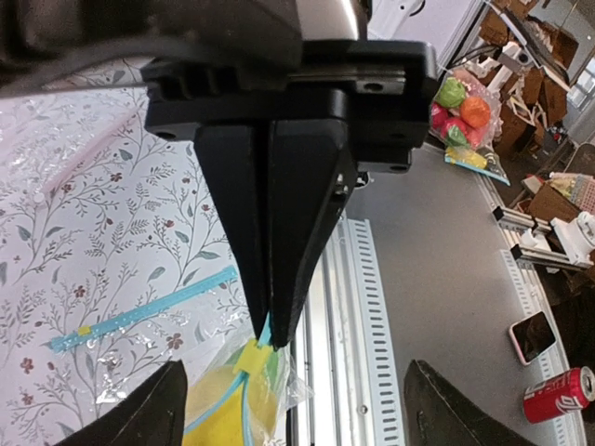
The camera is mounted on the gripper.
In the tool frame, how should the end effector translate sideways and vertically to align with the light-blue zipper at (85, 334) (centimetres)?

21.7 centimetres left; 13.5 centimetres down

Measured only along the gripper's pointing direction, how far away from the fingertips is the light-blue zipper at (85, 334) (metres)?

0.125 metres

